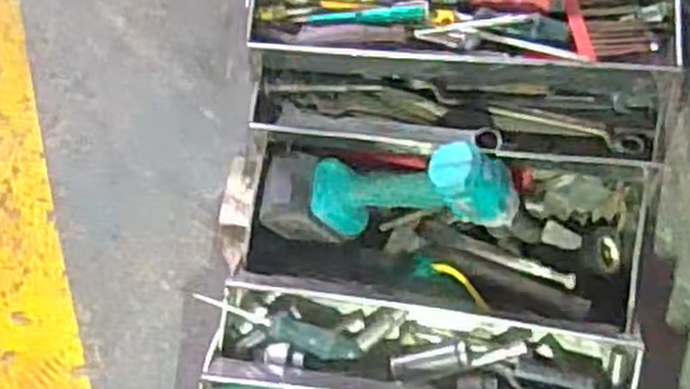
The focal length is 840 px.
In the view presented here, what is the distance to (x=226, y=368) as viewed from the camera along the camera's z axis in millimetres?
857

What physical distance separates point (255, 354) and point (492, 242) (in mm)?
284

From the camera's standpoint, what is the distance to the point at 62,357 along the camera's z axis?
1.015 metres

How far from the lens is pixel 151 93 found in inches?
41.23

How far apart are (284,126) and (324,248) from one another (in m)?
0.150

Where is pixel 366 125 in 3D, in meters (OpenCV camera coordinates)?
(0.023, -0.072, 0.881)

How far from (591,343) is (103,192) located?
595mm

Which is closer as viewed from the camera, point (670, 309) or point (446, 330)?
point (446, 330)

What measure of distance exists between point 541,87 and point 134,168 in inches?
19.51

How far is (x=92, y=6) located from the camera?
106.7 centimetres

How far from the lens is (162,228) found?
1023 mm

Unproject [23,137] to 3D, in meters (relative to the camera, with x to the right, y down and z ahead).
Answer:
(-0.392, -0.069, 1.060)

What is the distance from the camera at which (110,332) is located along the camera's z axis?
1.012 meters

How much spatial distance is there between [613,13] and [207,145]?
489 mm

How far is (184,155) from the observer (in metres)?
1.030

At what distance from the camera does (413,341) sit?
84.8 centimetres

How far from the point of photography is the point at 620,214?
3.046 ft

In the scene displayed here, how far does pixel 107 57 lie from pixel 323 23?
1.156 feet

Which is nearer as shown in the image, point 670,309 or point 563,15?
point 563,15

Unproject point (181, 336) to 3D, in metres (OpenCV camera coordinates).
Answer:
(-0.192, 0.168, 1.005)
